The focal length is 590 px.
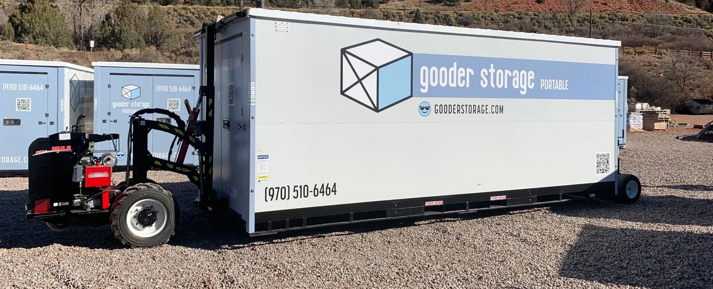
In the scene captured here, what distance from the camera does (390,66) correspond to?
23.0 feet

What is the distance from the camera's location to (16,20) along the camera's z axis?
1553 inches

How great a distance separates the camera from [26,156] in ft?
40.5

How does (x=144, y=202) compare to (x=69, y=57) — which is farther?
(x=69, y=57)

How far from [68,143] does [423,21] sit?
5503 centimetres

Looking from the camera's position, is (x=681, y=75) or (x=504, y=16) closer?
(x=681, y=75)

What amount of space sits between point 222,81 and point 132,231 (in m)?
2.01

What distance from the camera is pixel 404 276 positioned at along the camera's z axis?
561 cm

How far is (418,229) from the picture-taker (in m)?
7.61

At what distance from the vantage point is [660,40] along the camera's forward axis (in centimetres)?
5984

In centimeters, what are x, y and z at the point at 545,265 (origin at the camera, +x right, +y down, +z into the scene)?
(191, 122, 601)

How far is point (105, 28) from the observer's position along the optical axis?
4069cm

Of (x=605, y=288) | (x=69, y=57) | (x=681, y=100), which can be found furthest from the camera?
(x=681, y=100)

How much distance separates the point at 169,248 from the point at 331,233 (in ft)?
6.41

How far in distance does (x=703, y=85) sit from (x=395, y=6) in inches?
1370

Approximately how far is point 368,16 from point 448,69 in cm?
5287

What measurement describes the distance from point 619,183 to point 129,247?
7.07 metres

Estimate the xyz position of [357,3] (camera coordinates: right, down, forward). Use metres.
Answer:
(0.10, -15.59, 65.88)

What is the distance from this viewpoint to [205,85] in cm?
746

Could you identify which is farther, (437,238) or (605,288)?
(437,238)

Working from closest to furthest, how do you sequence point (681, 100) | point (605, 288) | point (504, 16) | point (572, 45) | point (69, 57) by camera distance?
point (605, 288), point (572, 45), point (69, 57), point (681, 100), point (504, 16)

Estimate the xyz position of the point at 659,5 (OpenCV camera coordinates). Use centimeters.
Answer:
(3854, -1767, 7569)

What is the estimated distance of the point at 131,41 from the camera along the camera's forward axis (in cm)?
3919
